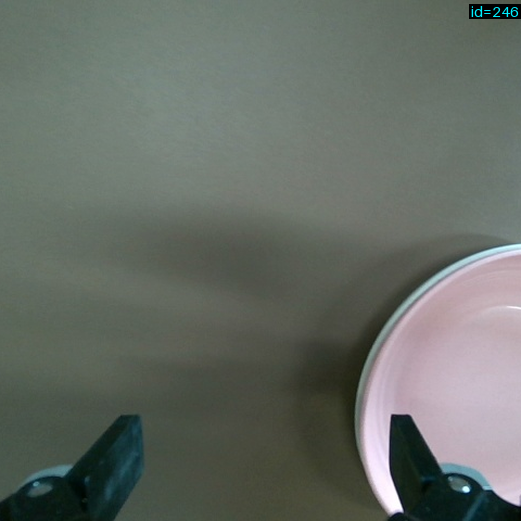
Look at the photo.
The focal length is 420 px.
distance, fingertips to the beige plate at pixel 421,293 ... 123 mm
